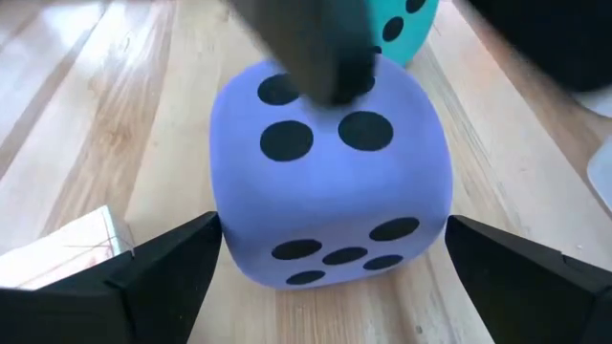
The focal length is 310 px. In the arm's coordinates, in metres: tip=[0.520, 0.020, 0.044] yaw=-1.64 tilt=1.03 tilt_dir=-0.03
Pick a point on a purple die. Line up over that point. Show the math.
Purple die: at (332, 178)
Where the gripper would land: (336, 225)
Error right in the picture ≈ 0.000 m
Error up in the picture ≈ 0.006 m
Picture right, in the arm's axes = (cos(yaw), sin(yaw)) = (cos(-1.64), sin(-1.64)) = (-0.069, -0.998)
Picture up, in the arm's axes = (-sin(yaw), cos(yaw)) = (0.998, -0.069)
Move = error right × picture right + error up × picture up = 0.000 × (-0.069, -0.998) + 0.006 × (0.998, -0.069) = (0.006, 0.000) m
Goal = tip + move = (0.520, 0.020) + (0.006, 0.000) = (0.526, 0.020) m
Length of the move = √(0.006² + 0.000²) = 0.006 m
Lined up before moving (within 0.02 m)? 0.006 < 0.02, so yes
